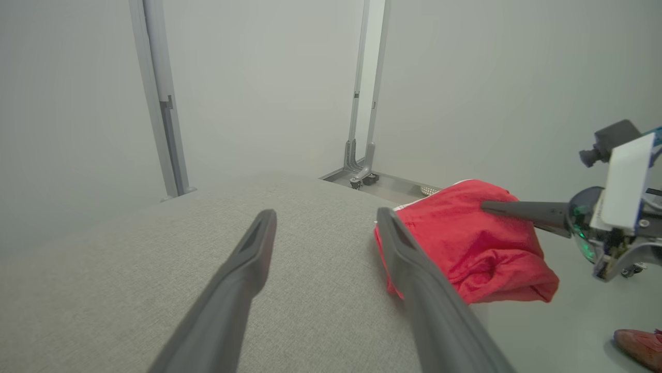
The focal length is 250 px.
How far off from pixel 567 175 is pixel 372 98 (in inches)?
35.72

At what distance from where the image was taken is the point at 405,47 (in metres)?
1.113

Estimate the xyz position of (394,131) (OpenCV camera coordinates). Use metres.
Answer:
(0.325, -0.339, 1.292)

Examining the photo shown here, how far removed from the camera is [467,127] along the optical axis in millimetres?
1092

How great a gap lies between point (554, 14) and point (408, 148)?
2.328 feet

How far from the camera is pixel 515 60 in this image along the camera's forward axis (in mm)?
914

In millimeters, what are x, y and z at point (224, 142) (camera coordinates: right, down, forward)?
(-338, -181, 814)

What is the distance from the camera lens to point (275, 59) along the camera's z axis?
0.868 metres

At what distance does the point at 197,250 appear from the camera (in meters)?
0.301

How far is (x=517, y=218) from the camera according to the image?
24.3 cm

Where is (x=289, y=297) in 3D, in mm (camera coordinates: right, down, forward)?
(-40, 98, 252)

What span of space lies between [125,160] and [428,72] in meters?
1.145

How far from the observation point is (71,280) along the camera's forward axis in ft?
0.803

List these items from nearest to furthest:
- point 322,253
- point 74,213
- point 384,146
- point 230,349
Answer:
point 230,349, point 322,253, point 74,213, point 384,146

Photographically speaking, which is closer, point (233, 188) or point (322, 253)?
point (322, 253)

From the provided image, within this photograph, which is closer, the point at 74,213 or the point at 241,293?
the point at 241,293

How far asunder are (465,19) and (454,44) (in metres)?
0.089

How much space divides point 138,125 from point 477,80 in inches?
46.06

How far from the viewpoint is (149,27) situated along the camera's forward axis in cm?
55.4

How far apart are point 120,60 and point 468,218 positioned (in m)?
0.726

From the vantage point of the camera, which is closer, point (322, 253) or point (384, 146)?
point (322, 253)

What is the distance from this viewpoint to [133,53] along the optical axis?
54.3 cm

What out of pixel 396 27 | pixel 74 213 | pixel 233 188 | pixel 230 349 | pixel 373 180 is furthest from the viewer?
pixel 373 180
